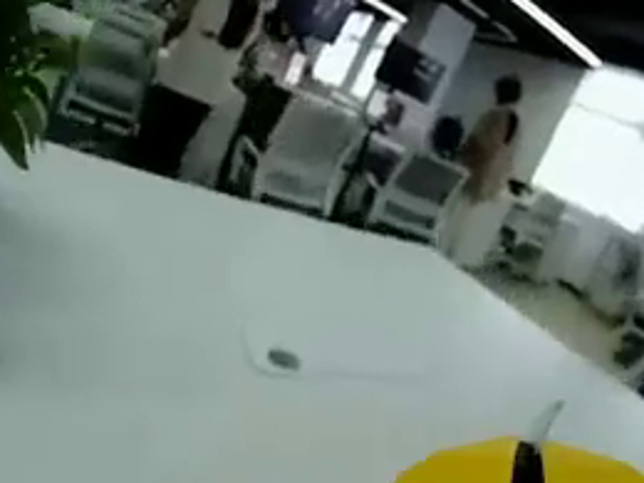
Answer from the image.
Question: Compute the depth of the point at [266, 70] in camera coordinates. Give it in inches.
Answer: 134.0 in.

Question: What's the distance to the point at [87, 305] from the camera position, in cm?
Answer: 54.5 cm.

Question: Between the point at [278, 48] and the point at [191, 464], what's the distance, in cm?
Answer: 332.4 cm.

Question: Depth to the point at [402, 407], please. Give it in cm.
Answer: 60.6 cm.

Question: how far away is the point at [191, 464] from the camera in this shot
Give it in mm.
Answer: 404 mm.

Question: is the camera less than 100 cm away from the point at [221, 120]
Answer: No.

